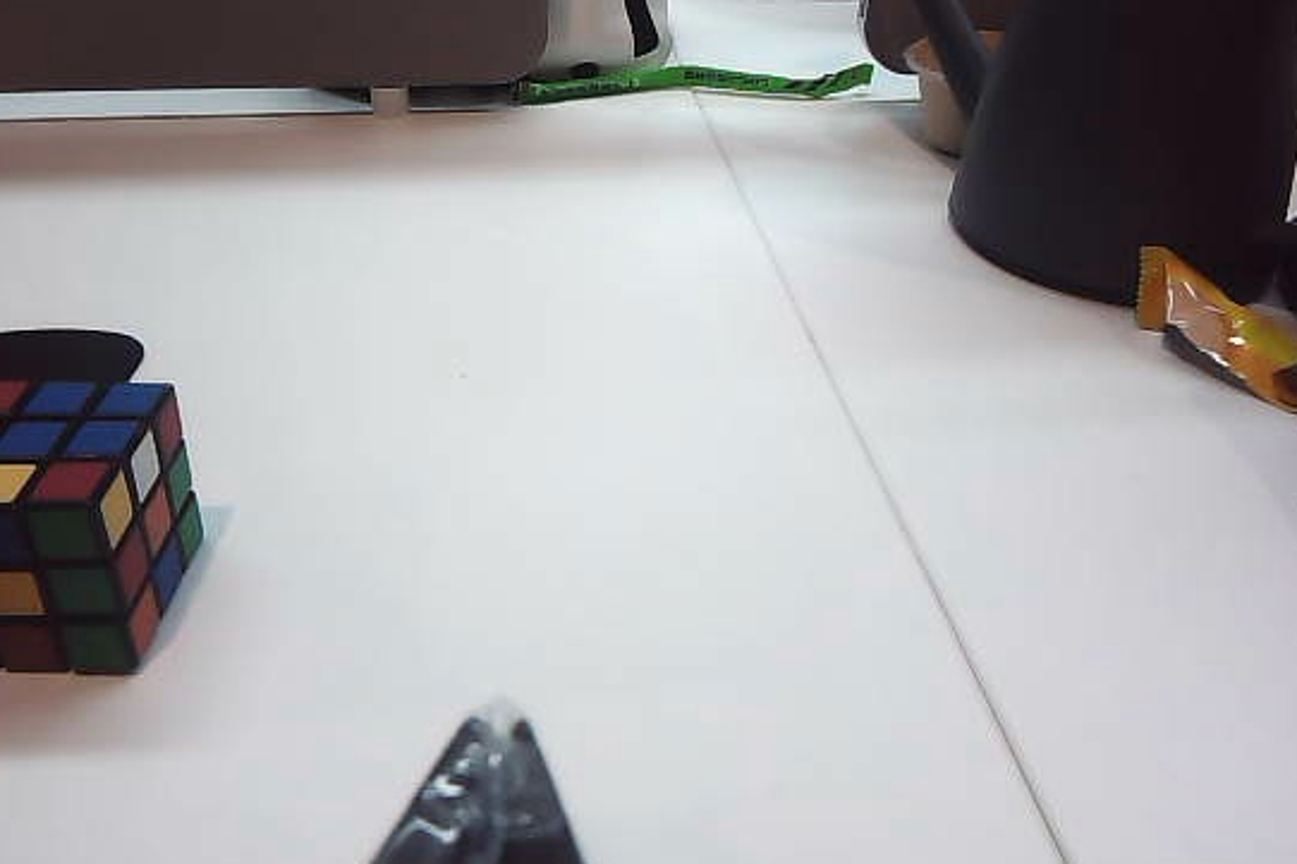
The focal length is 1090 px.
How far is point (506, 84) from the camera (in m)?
0.72
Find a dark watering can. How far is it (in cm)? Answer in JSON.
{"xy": [1147, 63], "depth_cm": 44.8}
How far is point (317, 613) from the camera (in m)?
0.32
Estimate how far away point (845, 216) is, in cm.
56.7
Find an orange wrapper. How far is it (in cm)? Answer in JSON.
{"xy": [1235, 333], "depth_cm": 43.7}
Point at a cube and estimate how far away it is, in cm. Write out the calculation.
Location: (41, 530)
Opposite edges: (39, 384), (39, 671)
Apparent size = 671 − 384 = 287 px
Physical size ≈ 7.9 cm
Distance from the camera = focal length × physical size / apparent size = 1090 × 7.9 / 287 = 30.0 cm
